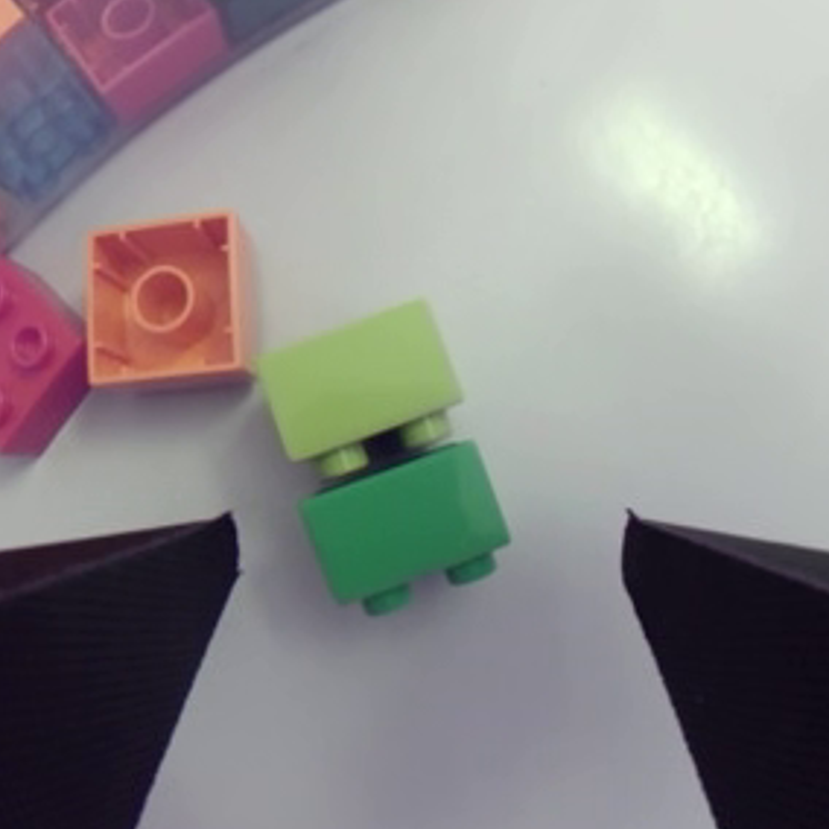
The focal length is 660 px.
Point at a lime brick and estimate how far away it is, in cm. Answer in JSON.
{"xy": [363, 375], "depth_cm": 11.1}
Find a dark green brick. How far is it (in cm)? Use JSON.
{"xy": [407, 521], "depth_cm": 10.8}
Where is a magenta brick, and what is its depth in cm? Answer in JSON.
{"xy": [7, 351], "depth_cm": 11.9}
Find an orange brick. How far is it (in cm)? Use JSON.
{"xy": [167, 302], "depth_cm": 12.6}
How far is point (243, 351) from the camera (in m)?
0.120
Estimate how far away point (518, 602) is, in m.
0.137
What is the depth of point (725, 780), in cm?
6.7
